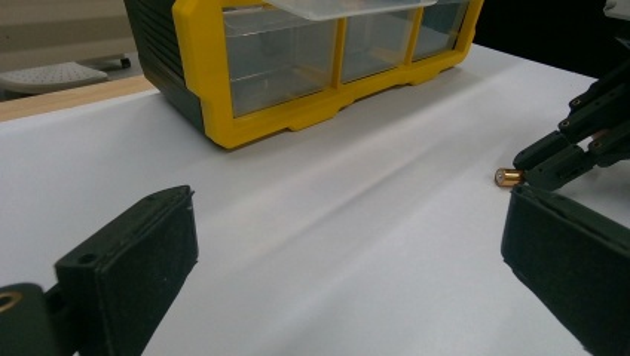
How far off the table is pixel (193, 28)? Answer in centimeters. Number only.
10.0
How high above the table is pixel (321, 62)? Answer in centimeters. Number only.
5.3
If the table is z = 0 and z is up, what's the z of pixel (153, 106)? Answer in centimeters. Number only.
0.0
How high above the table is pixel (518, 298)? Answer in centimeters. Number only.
0.0
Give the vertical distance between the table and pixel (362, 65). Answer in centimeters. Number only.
3.8
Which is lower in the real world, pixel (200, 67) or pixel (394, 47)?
pixel (394, 47)
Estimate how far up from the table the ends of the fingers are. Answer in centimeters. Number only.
8.0
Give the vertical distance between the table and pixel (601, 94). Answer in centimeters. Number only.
6.5
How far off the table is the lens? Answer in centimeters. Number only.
15.7
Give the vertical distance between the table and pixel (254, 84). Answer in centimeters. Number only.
4.9
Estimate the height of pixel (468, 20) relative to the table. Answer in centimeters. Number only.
6.2
